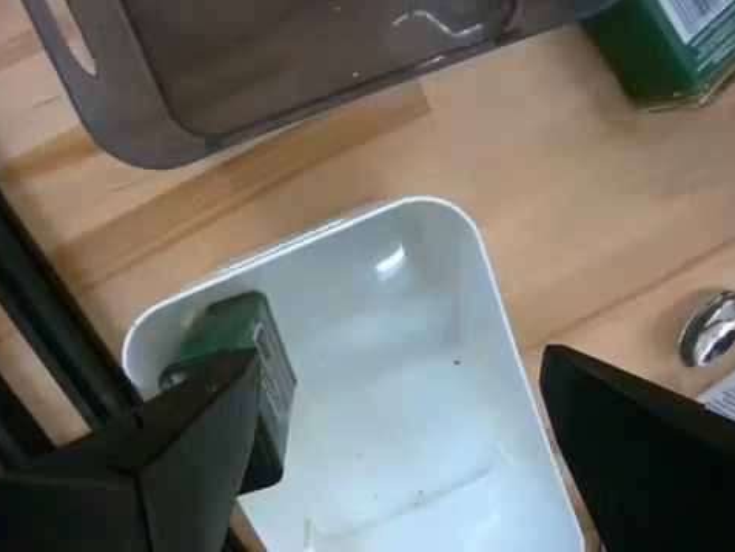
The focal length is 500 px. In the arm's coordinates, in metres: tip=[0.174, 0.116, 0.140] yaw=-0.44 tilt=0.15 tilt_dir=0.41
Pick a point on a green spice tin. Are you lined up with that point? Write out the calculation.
Green spice tin: pixel (680, 43)
Where the gripper would land: (347, 248)
Offset right in the image: about 0.140 m
Offset up in the image: about 0.092 m
Image right, in the arm's axes = (cos(yaw), sin(yaw)) = (cos(-0.44), sin(-0.44)) = (0.905, -0.426)
Image up, in the arm's axes = (-sin(yaw), cos(yaw)) = (0.426, 0.905)
Move = offset right * image right + offset up * image up = 0.140 * (0.905, -0.426) + 0.092 * (0.426, 0.905) = (0.166, 0.024) m
New position = tip + move = (0.174, 0.116) + (0.166, 0.024) = (0.340, 0.140) m
Distance to move = sqrt(0.166^2 + 0.024^2) = 0.168 m
Lined up (within 0.02 m)? 0.168 >= 0.02, so no
